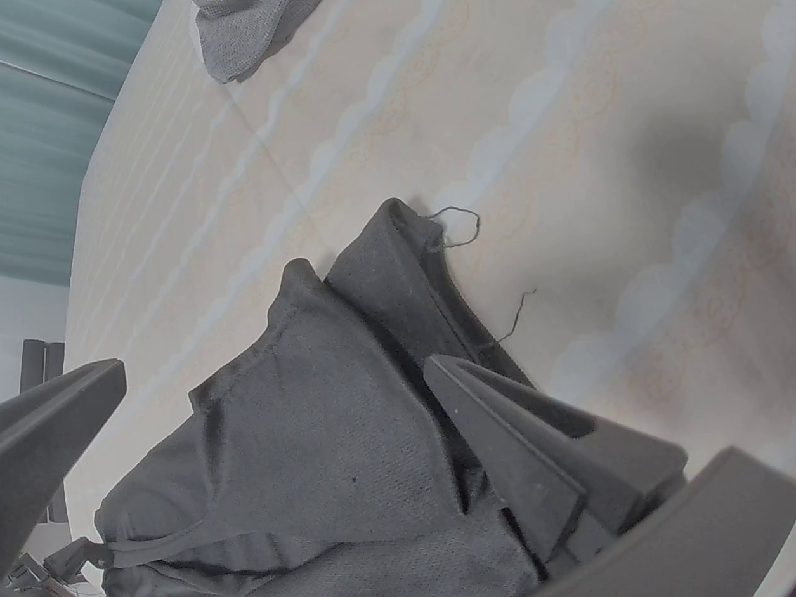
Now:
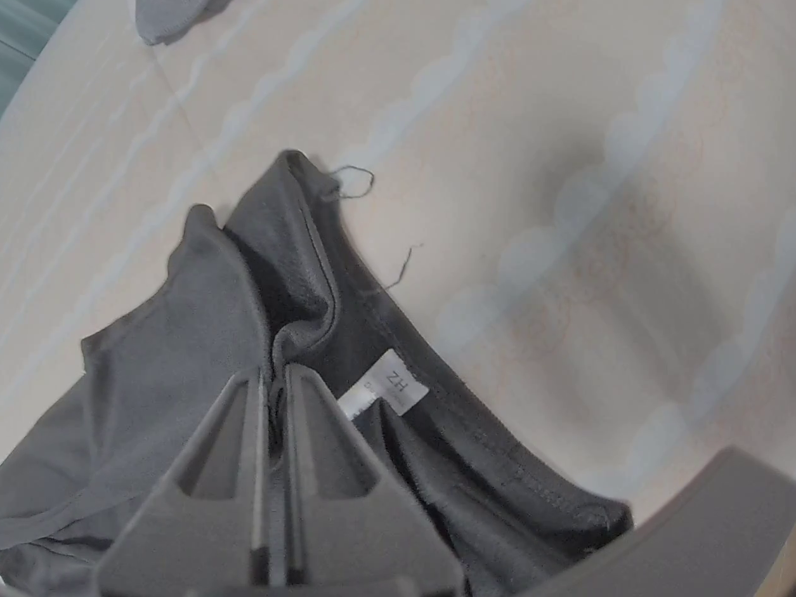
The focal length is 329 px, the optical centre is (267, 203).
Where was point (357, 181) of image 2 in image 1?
[461, 225]
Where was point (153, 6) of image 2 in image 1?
[219, 46]
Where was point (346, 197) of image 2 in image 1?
[452, 244]
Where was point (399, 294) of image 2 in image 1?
[513, 347]
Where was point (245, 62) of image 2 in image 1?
[323, 96]
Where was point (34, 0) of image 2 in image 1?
[104, 46]
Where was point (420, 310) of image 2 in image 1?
[535, 361]
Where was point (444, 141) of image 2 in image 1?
[551, 173]
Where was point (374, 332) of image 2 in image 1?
hidden
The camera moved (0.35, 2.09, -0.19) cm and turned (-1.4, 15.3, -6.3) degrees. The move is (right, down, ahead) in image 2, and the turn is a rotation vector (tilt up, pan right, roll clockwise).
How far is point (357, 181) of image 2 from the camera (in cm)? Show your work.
Match in image 1: (461, 225)
Lens distortion: too large to triangulate
Estimated depth ~ 13.8 cm
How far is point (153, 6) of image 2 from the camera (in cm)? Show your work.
Match in image 1: (219, 46)
Lens distortion: too large to triangulate
Estimated depth ~ 26.9 cm
